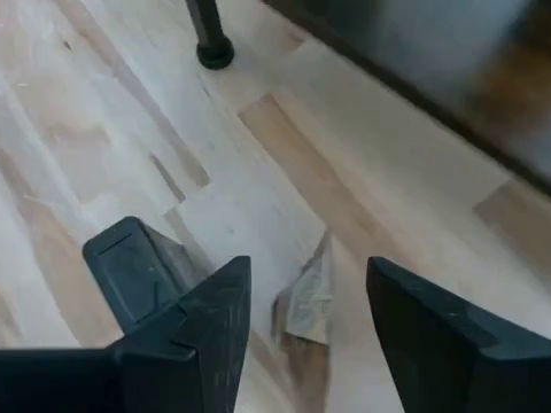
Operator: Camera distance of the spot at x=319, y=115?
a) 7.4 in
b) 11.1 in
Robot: b
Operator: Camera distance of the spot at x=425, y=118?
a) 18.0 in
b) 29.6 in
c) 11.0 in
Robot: c
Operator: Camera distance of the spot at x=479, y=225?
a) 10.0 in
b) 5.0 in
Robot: a
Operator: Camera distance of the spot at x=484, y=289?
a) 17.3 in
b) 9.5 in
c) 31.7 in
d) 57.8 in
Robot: b
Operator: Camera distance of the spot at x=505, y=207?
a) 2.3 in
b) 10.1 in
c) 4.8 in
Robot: b
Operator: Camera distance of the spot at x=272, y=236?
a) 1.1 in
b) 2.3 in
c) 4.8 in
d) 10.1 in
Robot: d
